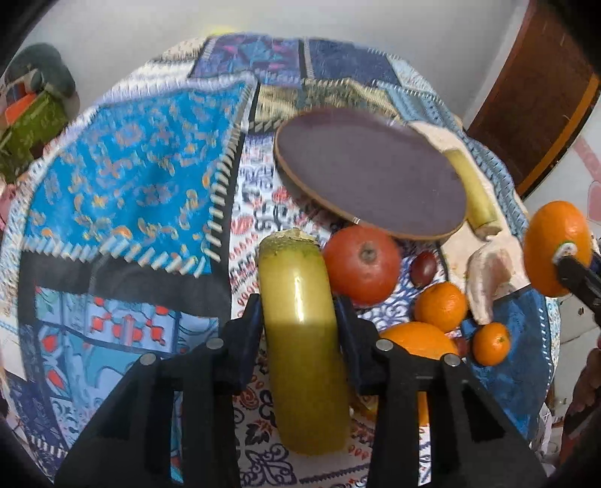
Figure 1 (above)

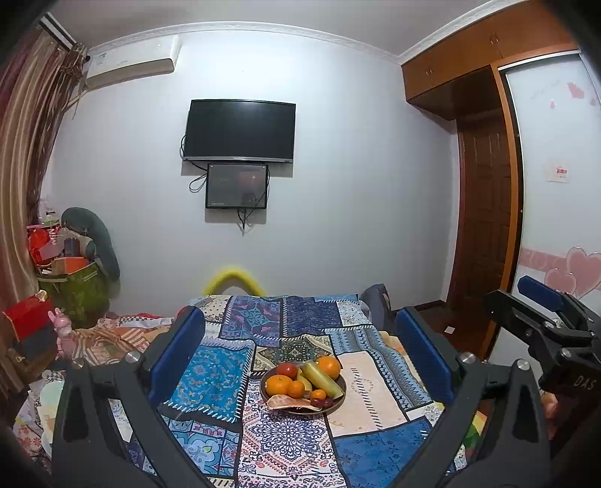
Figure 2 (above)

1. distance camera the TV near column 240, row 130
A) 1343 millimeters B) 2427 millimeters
A
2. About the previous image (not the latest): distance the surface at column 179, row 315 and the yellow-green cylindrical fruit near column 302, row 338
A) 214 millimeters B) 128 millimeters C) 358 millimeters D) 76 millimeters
D
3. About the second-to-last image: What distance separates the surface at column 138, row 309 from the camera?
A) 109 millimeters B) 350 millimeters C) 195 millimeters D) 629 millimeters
A
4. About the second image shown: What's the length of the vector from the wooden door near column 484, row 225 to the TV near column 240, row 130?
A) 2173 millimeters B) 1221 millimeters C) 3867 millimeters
A
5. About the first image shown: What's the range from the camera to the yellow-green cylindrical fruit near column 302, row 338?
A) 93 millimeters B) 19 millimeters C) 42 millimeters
A
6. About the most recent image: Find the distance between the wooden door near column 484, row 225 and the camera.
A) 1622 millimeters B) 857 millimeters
A
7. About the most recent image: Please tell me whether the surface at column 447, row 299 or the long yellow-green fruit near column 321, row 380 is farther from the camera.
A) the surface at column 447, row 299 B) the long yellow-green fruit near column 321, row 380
A
